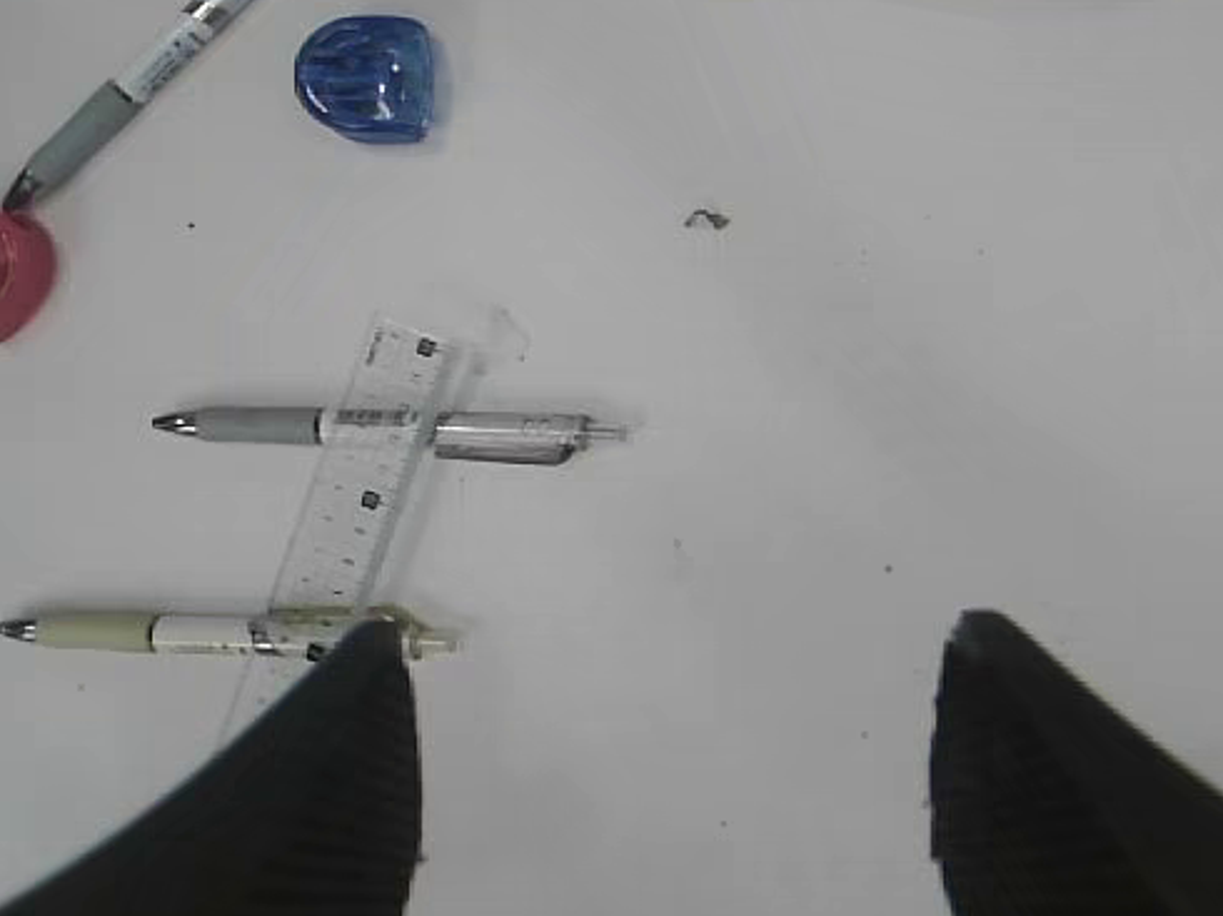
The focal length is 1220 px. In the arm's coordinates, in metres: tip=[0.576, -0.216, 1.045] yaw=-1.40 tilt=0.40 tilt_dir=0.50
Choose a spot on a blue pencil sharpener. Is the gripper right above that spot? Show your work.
Blue pencil sharpener: pixel (365, 68)
Where the gripper would land: (761, 432)
Error right in the picture ≈ -0.121 m
Error up in the picture ≈ 0.111 m
Picture right, in the arm's axes = (cos(yaw), sin(yaw)) = (cos(-1.40), sin(-1.40)) = (0.170, -0.985)
Picture up, in the arm's axes = (-sin(yaw), cos(yaw)) = (0.985, 0.170)
Move = error right × picture right + error up × picture up = -0.121 × (0.170, -0.985) + 0.111 × (0.985, 0.170) = (0.089, 0.138) m
Target = tip + move = (0.576, -0.216) + (0.089, 0.138) = (0.665, -0.078) m
Length of the move = √(0.089² + 0.138²) = 0.164 m
Lined up (within 0.02 m)? 0.164 ≥ 0.02, so no
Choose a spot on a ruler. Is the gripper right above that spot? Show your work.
Ruler: pixel (370, 455)
Where the gripper would land: (761, 432)
Error right in the picture ≈ -0.120 m
Error up in the picture ≈ -0.008 m
Picture right, in the arm's axes = (cos(yaw), sin(yaw)) = (cos(-1.40), sin(-1.40)) = (0.170, -0.985)
Picture up, in the arm's axes = (-sin(yaw), cos(yaw)) = (0.985, 0.170)
Move = error right × picture right + error up × picture up = -0.120 × (0.170, -0.985) + (-0.008) × (0.985, 0.170) = (-0.028, 0.117) m
Target = tip + move = (0.576, -0.216) + (-0.028, 0.117) = (0.548, -0.099) m
Length of the move = √((-0.028)² + 0.117²) = 0.120 m
Lined up (within 0.02 m)? 0.120 ≥ 0.02, so no
